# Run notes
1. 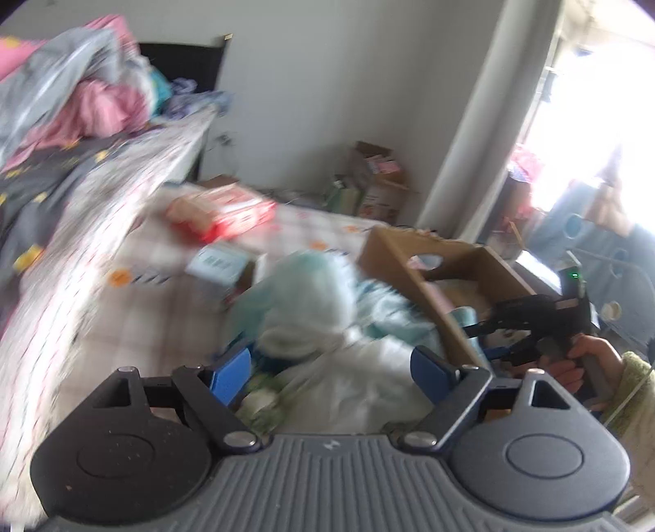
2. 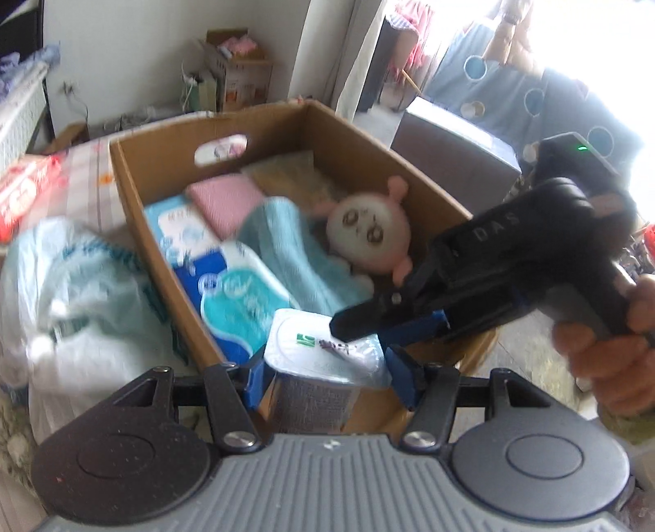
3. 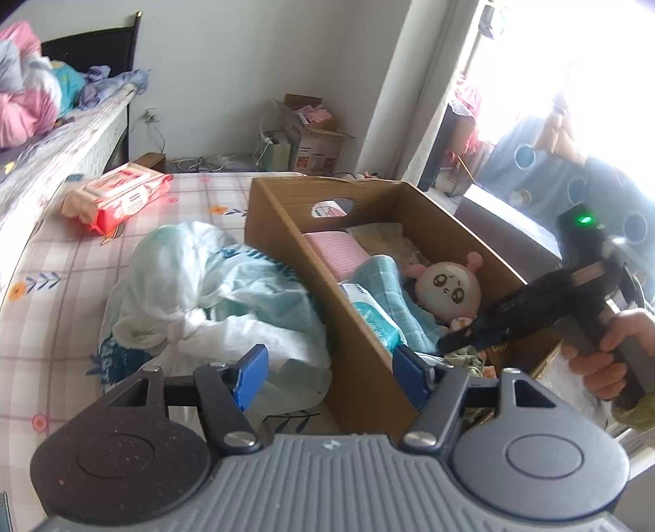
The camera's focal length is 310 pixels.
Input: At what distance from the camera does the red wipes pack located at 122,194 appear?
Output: The red wipes pack located at 122,194 lies at roughly 39.5 centimeters from the camera.
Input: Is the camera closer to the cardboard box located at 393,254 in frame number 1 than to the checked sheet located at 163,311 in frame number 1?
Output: No.
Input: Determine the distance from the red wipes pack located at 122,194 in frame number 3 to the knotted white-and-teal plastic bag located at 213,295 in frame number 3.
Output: The red wipes pack located at 122,194 in frame number 3 and the knotted white-and-teal plastic bag located at 213,295 in frame number 3 are 33.2 centimeters apart.
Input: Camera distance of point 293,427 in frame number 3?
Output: The distance from the camera to point 293,427 in frame number 3 is 27.1 centimeters.
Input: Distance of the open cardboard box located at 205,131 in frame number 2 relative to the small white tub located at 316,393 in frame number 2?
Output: The distance from the small white tub located at 316,393 in frame number 2 to the open cardboard box located at 205,131 in frame number 2 is 34.3 centimeters.
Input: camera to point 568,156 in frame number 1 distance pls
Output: From the lens, point 568,156 in frame number 1 is about 191.6 centimeters away.
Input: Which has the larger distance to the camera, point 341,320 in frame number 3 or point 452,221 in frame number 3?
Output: Between point 341,320 in frame number 3 and point 452,221 in frame number 3, the one lying at greater depth is point 452,221 in frame number 3.
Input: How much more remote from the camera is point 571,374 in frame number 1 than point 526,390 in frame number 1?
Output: Point 571,374 in frame number 1 is more remote from the camera than point 526,390 in frame number 1 by 19.4 centimeters.
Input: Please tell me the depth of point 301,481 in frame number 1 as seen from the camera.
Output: Point 301,481 in frame number 1 has a depth from the camera of 4.8 centimeters.
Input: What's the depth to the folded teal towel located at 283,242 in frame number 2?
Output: Measured from the camera, the folded teal towel located at 283,242 in frame number 2 is 28.6 centimeters away.
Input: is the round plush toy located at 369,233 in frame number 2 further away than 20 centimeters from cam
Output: Yes.
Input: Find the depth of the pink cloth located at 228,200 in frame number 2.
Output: The depth at the pink cloth located at 228,200 in frame number 2 is 33.0 centimeters.
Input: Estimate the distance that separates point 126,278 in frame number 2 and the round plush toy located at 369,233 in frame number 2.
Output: The direct distance between point 126,278 in frame number 2 and the round plush toy located at 369,233 in frame number 2 works out to 23.5 centimeters.
